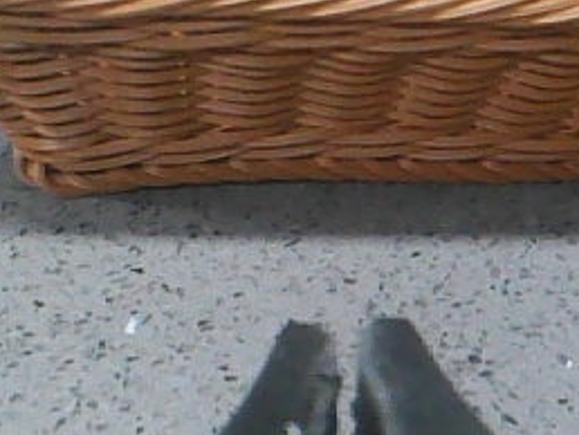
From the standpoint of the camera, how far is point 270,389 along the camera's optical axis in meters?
0.096

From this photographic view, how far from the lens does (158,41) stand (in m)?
0.217

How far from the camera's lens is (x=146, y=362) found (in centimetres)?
21.9

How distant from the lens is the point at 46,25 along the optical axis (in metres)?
0.214

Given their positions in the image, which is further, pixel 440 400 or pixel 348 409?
pixel 348 409

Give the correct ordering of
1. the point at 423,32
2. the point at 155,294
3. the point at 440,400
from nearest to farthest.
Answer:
the point at 440,400 → the point at 423,32 → the point at 155,294

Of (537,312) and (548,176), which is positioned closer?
(537,312)

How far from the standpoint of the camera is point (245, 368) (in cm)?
21.8

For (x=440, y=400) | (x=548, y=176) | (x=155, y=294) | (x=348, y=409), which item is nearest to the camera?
(x=440, y=400)

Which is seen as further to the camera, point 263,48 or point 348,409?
point 263,48

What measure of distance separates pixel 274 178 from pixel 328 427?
179 mm

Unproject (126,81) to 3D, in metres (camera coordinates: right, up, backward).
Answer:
(-0.034, 0.029, -0.234)

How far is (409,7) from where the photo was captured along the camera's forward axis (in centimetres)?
20.7

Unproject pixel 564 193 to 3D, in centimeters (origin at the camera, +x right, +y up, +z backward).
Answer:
(6.8, 0.6, -27.0)

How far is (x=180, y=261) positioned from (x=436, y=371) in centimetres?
15.0

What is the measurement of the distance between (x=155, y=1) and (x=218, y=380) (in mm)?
73

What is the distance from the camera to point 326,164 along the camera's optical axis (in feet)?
0.861

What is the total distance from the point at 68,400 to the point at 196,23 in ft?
0.245

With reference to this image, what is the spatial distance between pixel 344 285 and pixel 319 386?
0.143m

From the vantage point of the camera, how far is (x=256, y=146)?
0.839 ft

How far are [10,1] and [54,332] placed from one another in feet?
0.218

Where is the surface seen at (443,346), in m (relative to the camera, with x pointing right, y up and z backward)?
(0.031, -0.026, -0.223)

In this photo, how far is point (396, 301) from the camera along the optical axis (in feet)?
0.769
